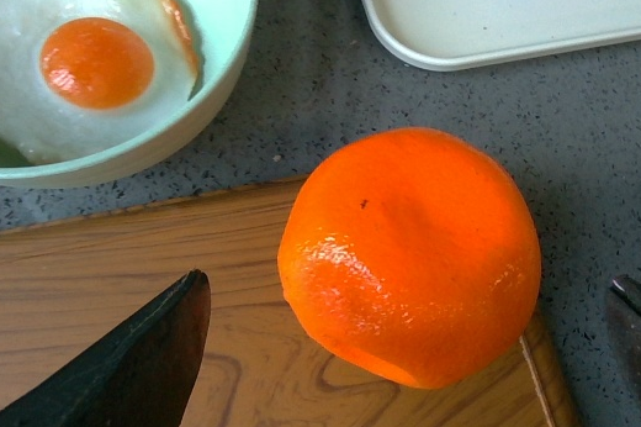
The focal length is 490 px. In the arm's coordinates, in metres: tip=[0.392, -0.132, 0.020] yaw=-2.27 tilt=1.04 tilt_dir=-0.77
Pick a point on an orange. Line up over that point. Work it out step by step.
Orange: at (411, 252)
Spot straight below the gripper: (389, 305)
Offset right in the picture ~ 0.005 m
Offset up in the picture ~ 0.012 m
Picture right, in the arm's axes = (cos(yaw), sin(yaw)) = (cos(-2.27), sin(-2.27)) = (-0.644, -0.765)
Picture up, in the arm's axes = (-sin(yaw), cos(yaw)) = (0.765, -0.644)
Move = offset right * picture right + offset up * picture up = 0.005 * (-0.644, -0.765) + 0.012 * (0.765, -0.644) = (0.006, -0.012) m
Goal = tip + move = (0.392, -0.132) + (0.006, -0.012) = (0.398, -0.144) m
Length of the move = sqrt(0.006**2 + (-0.012)**2) = 0.013 m
Lined up before the move (within 0.02 m)? 0.013 < 0.02, so yes
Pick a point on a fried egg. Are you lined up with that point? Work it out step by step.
Fried egg: at (81, 59)
Spot straight below the gripper: (389, 305)
Offset right in the picture ~ -0.102 m
Offset up in the picture ~ 0.088 m
Picture right, in the arm's axes = (cos(yaw), sin(yaw)) = (cos(-2.27), sin(-2.27)) = (-0.644, -0.765)
Picture up, in the arm's axes = (-sin(yaw), cos(yaw)) = (0.765, -0.644)
Move = offset right * picture right + offset up * picture up = -0.102 * (-0.644, -0.765) + 0.088 * (0.765, -0.644) = (0.133, 0.021) m
Goal = tip + move = (0.392, -0.132) + (0.133, 0.021) = (0.525, -0.111) m
Length of the move = sqrt(0.133**2 + 0.021**2) = 0.135 m
Lined up (within 0.02 m)? 0.135 >= 0.02, so no
